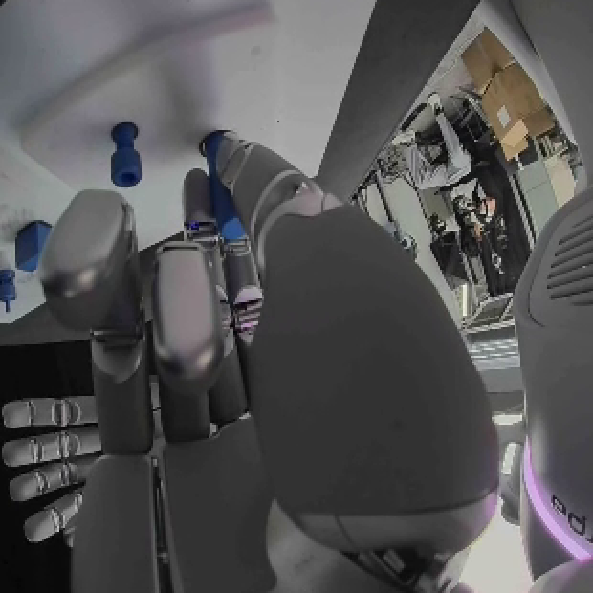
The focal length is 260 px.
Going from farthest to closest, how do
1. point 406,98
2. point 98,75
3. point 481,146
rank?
1. point 481,146
2. point 406,98
3. point 98,75

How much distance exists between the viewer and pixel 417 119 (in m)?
2.200

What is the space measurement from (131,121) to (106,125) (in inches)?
0.43

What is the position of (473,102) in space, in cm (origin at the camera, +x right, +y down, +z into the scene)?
(182.7, -152.7, 193.8)

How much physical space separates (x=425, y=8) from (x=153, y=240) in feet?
0.809

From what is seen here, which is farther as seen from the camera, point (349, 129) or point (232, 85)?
point (349, 129)

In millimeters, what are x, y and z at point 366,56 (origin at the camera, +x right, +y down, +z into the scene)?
(42, -112, 121)

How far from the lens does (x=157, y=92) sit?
79mm

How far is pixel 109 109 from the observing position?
0.073 meters

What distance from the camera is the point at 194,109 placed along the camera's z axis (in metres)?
0.097

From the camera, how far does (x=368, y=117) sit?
18.7cm

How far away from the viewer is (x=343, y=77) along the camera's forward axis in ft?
0.412

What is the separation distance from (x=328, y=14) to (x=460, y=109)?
123.56 inches

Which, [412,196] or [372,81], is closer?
[372,81]

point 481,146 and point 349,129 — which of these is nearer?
point 349,129

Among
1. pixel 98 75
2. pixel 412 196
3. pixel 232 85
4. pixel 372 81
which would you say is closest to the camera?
pixel 98 75

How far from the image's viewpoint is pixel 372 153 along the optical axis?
0.263 metres

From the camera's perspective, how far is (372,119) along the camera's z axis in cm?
19.3

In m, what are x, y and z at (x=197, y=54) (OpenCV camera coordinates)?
(-0.037, -0.071, 0.073)

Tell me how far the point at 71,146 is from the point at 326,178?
242 millimetres

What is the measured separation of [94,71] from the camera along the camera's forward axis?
0.058 metres

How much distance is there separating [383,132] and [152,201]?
0.214 meters

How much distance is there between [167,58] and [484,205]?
3110 millimetres
